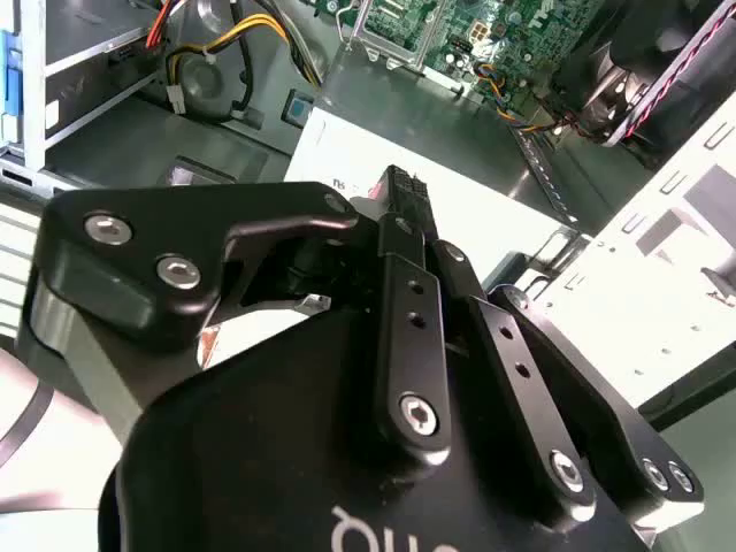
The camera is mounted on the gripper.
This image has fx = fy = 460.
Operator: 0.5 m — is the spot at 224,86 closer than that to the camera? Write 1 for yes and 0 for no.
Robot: 1
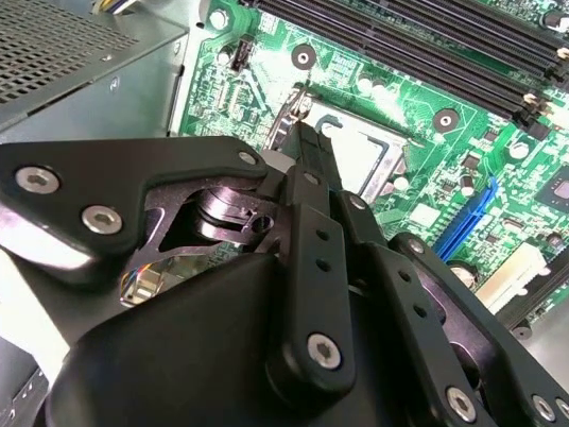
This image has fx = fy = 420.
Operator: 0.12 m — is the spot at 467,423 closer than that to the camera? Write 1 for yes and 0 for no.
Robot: 1
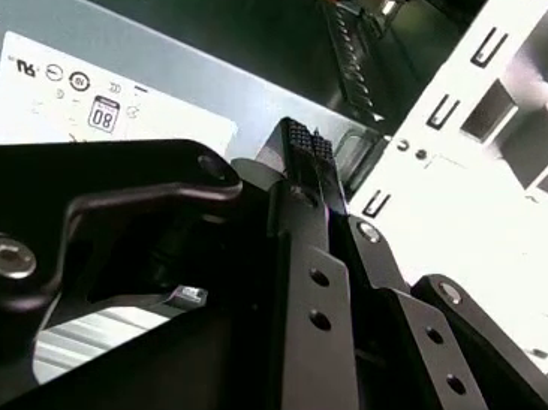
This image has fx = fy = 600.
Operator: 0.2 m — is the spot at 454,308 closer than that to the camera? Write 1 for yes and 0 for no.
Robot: 1
